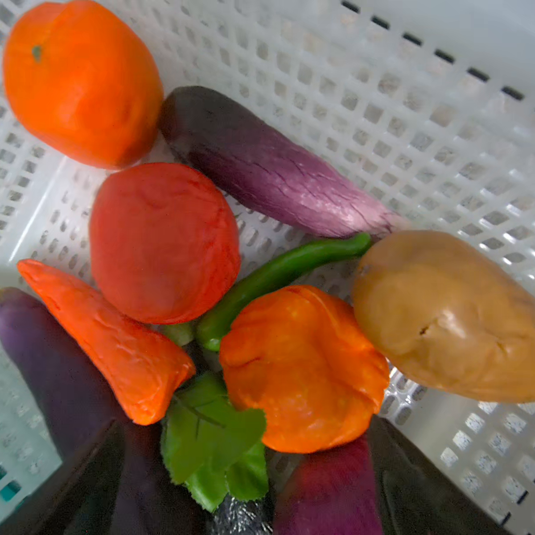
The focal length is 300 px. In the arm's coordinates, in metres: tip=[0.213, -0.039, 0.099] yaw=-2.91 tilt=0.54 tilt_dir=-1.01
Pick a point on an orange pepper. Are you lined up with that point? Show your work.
Orange pepper: pixel (304, 368)
Going straight down, the gripper lands at: (252, 400)
Gap right in the image ≈ 0.021 m
Gap up in the image ≈ 0.014 m
Image right, in the arm's axes = (cos(yaw), sin(yaw)) = (cos(-2.91), sin(-2.91)) = (-0.973, -0.230)
Image up, in the arm's axes = (-sin(yaw), cos(yaw)) = (0.230, -0.973)
Move = gap right × image right + gap up × image up = 0.021 × (-0.973, -0.230) + 0.014 × (0.230, -0.973) = (-0.017, -0.018) m
Target = tip + move = (0.213, -0.039) + (-0.017, -0.018) = (0.196, -0.057) m
Length of the move = √((-0.017)² + (-0.018)²) = 0.025 m
Lined up (within 0.02 m)? 0.025 ≥ 0.02, so no
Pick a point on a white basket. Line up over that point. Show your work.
White basket: pixel (485, 110)
Going straight down, the gripper lands at: (252, 400)
Gap right in the image ≈ 0.077 m
Gap up in the image ≈ 0.095 m
Image right, in the arm's axes = (cos(yaw), sin(yaw)) = (cos(-2.91), sin(-2.91)) = (-0.973, -0.230)
Image up, in the arm's axes = (-sin(yaw), cos(yaw)) = (0.230, -0.973)
Move = gap right × image right + gap up × image up = 0.077 × (-0.973, -0.230) + 0.095 × (0.230, -0.973) = (-0.053, -0.110) m
Target = tip + move = (0.213, -0.039) + (-0.053, -0.110) = (0.160, -0.149) m
Length of the move = √((-0.053)² + (-0.110)²) = 0.122 m
Lined up to begin with (within 0.02 m)? 0.122 ≥ 0.02, so no
